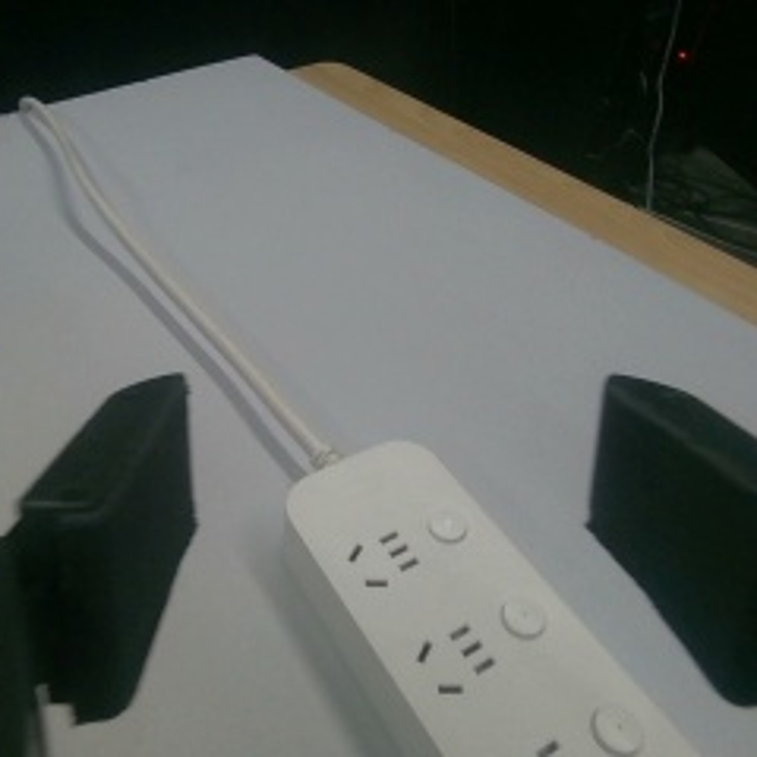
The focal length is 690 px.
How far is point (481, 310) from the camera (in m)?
0.404
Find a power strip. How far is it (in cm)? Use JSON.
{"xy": [484, 670], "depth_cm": 21.7}
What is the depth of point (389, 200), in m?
0.490
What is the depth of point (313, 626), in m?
0.258
